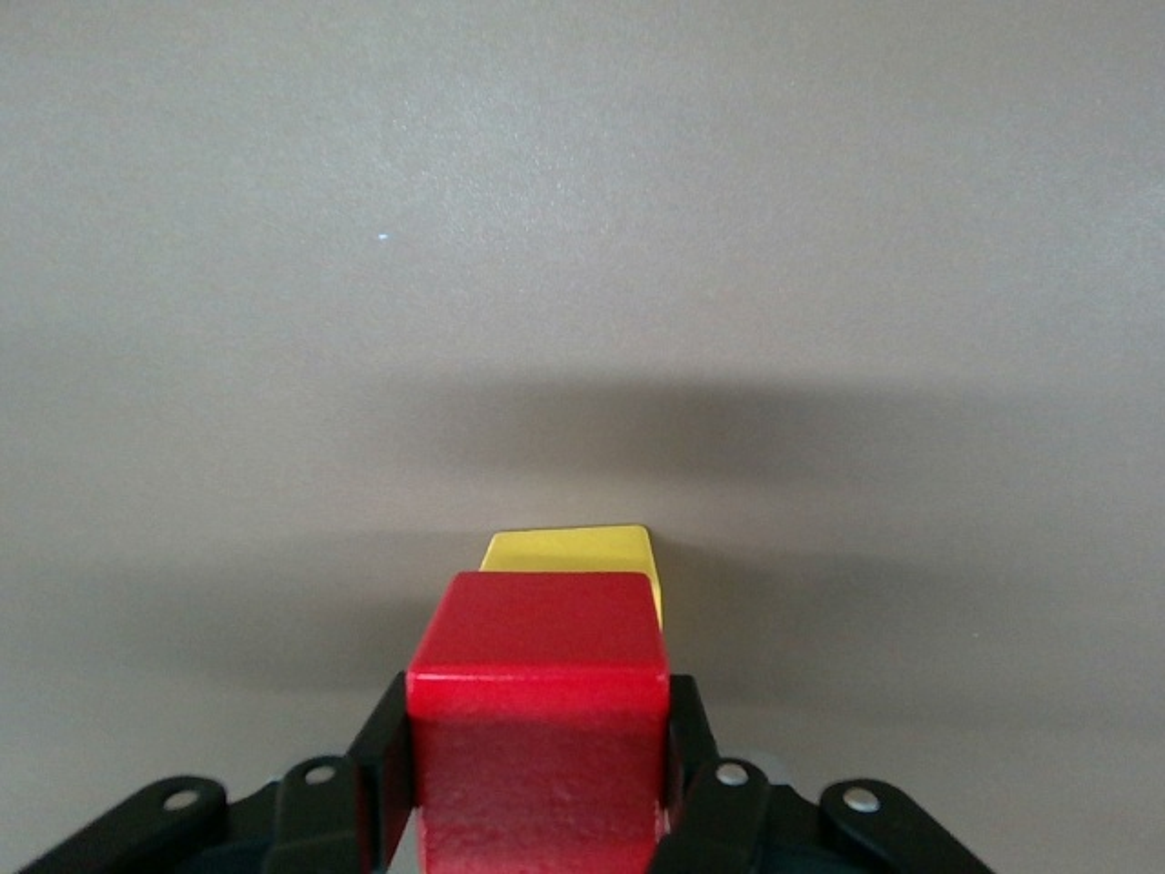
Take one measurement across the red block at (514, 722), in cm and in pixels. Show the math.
Actual size: about 4.7 cm
Edges: (412, 722), (665, 722)
Apparent size = 665 - 412 = 253 px
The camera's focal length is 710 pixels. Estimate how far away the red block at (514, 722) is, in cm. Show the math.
Depth = focal length * actual size / apparent size = 710 * 4.7 / 253 = 13.2 cm
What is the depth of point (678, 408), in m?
0.213
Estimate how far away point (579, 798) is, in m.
0.132
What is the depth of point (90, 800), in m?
0.247
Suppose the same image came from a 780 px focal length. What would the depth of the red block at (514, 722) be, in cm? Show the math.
Depth = focal length * actual size / apparent size = 780 * 4.7 / 253 = 14.5 cm
